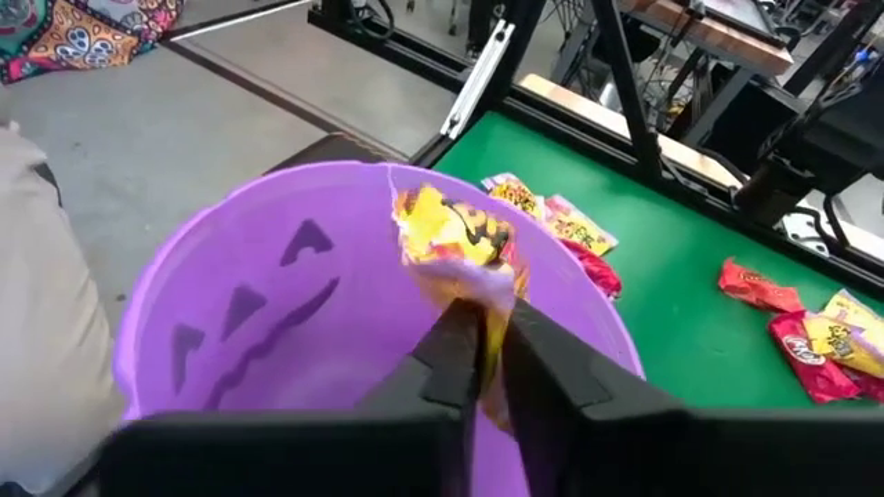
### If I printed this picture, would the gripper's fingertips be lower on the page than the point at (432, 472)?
No.

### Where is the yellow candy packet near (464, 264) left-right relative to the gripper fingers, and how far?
From here, 6 mm left.

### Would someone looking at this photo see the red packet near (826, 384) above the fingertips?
No.

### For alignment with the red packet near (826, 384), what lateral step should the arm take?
For the red packet near (826, 384): 310 mm right.

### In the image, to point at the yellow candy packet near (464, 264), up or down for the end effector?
Nudge it up.

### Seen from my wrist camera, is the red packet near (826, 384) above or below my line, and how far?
Move 183 mm down.

